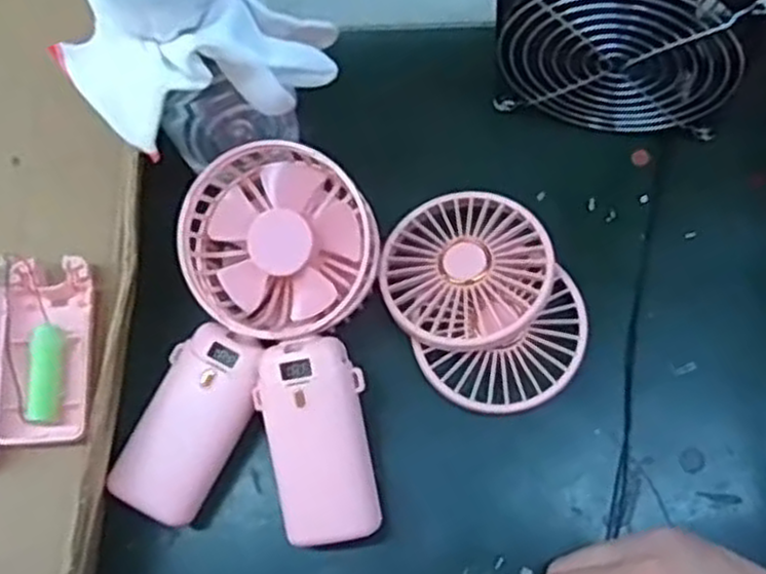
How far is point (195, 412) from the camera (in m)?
0.379
